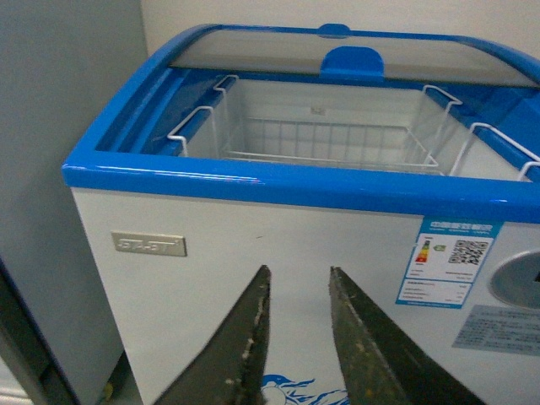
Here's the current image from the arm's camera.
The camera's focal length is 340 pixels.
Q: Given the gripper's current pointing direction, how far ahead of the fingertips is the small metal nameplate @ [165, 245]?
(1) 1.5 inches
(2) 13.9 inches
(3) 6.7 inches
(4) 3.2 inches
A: 3
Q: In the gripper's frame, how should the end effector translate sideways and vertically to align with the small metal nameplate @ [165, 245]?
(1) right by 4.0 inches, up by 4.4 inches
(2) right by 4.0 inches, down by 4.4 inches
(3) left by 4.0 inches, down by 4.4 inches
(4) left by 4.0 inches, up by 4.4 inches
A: 3
